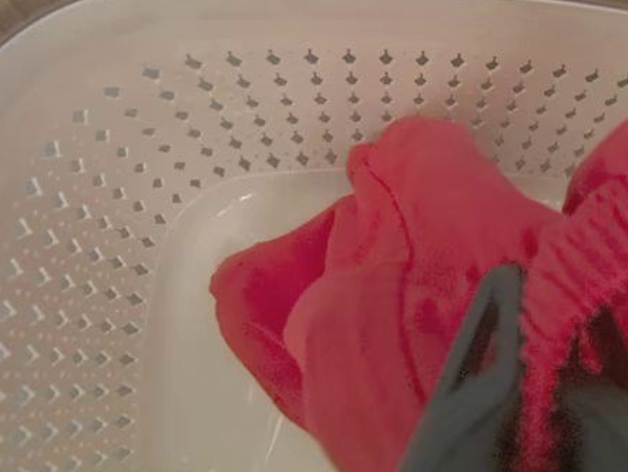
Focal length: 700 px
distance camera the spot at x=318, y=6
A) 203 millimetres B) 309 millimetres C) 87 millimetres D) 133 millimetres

A

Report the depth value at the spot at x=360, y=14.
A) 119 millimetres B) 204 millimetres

B

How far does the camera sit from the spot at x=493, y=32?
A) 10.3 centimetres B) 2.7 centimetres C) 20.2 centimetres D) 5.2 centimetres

C

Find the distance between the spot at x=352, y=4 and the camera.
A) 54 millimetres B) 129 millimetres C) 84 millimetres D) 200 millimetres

D

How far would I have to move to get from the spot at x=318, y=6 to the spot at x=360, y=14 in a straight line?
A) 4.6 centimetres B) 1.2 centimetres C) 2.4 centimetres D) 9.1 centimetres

B

